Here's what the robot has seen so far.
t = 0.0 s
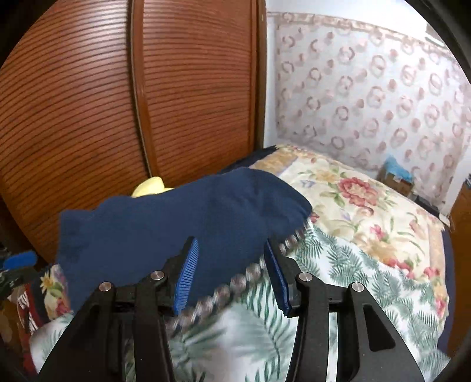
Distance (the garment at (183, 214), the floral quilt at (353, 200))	0.925 meters
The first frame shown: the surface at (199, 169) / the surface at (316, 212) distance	0.606 meters
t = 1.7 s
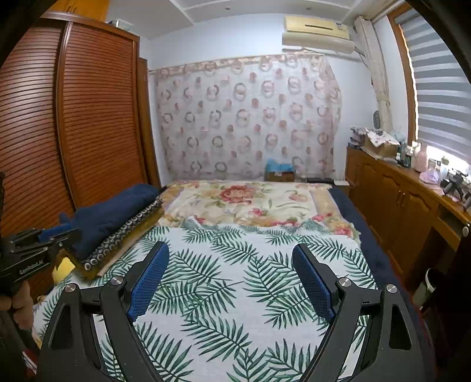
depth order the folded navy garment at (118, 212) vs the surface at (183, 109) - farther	the surface at (183, 109)
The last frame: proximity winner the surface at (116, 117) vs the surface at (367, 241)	the surface at (367, 241)
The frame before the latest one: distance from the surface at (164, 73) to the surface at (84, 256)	0.686 meters
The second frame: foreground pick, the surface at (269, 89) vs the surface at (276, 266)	the surface at (276, 266)
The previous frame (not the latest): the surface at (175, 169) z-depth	0.804 meters
